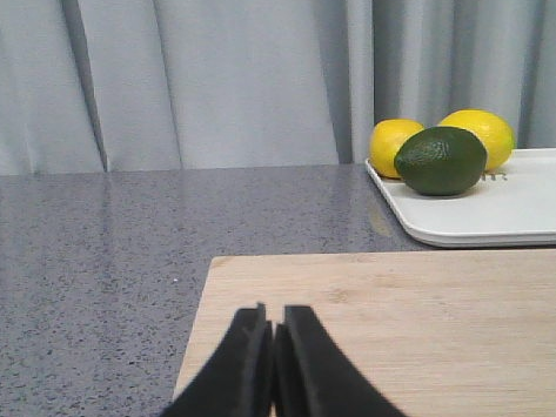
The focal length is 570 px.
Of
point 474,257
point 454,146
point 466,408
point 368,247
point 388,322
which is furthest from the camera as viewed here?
point 454,146

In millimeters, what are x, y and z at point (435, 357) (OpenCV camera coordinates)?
(74, 70, 273)

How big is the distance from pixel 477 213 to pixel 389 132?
0.142 meters

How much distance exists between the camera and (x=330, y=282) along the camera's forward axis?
1.156ft

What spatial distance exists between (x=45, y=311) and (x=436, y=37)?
1.809 ft

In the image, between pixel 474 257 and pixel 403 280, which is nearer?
pixel 403 280

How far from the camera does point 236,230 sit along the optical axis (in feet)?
1.628

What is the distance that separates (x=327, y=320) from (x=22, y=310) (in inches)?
7.72

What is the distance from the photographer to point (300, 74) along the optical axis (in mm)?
679

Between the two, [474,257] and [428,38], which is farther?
[428,38]

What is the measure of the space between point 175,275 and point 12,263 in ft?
0.436

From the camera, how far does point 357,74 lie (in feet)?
2.240

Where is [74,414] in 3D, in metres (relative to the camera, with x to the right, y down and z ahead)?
(-0.093, 0.095, 0.266)

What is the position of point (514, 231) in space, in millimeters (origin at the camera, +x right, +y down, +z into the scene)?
(175, 17, 430)

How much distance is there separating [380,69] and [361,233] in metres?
0.305

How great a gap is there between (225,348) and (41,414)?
0.677 feet

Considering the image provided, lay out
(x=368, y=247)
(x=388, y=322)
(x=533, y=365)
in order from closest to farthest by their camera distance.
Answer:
(x=533, y=365), (x=388, y=322), (x=368, y=247)

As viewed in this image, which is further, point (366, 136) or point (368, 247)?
point (366, 136)

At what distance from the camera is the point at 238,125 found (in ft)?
2.283

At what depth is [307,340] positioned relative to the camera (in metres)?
0.104

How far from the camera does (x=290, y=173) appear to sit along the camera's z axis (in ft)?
2.213

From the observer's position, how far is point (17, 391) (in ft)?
0.932

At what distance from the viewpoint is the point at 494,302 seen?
322 millimetres
